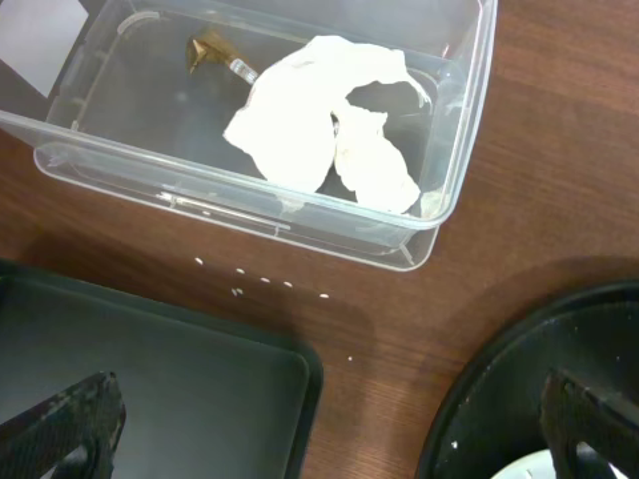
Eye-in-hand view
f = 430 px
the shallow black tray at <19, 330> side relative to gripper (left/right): Left
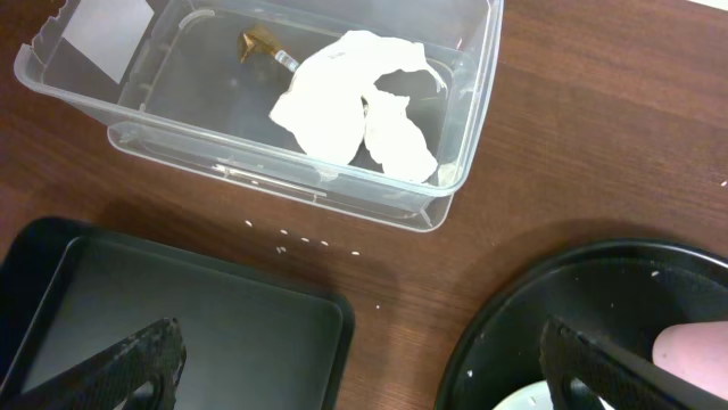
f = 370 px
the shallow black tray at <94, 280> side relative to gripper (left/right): Left
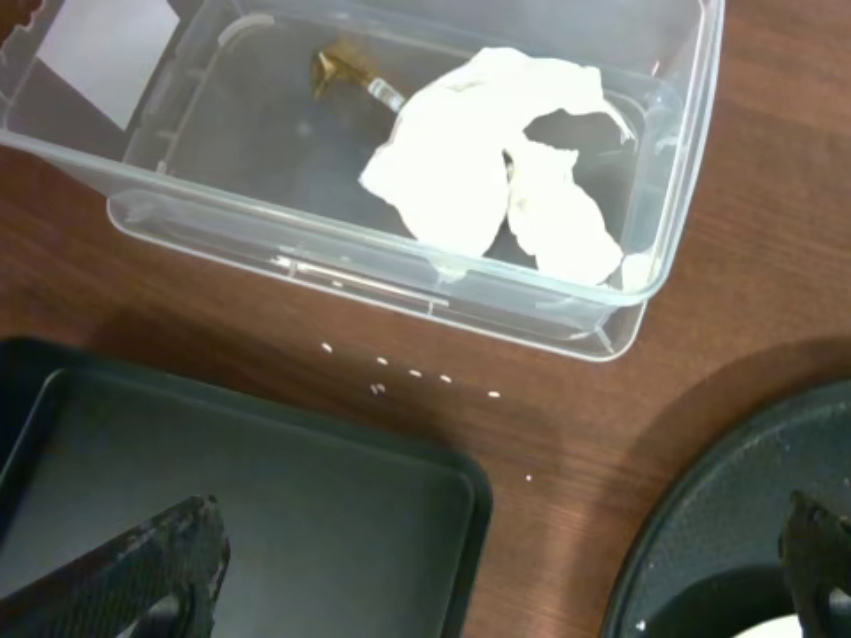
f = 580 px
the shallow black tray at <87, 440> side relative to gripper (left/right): Left
